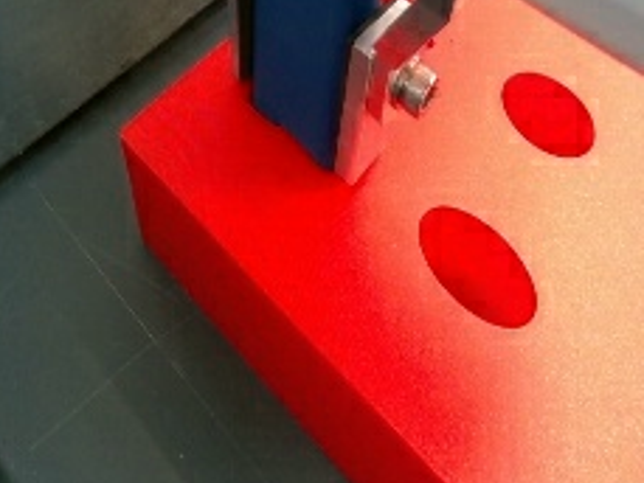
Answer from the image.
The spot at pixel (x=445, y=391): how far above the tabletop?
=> about 47 millimeters
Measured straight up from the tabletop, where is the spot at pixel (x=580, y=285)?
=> about 47 millimeters
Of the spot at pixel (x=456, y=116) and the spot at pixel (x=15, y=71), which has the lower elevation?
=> the spot at pixel (x=15, y=71)
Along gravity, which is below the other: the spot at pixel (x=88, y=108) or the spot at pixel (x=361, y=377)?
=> the spot at pixel (x=88, y=108)
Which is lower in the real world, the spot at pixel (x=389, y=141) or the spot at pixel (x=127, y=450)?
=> the spot at pixel (x=127, y=450)
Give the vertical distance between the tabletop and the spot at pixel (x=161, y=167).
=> about 48 millimeters
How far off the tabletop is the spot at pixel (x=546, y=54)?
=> about 48 millimeters
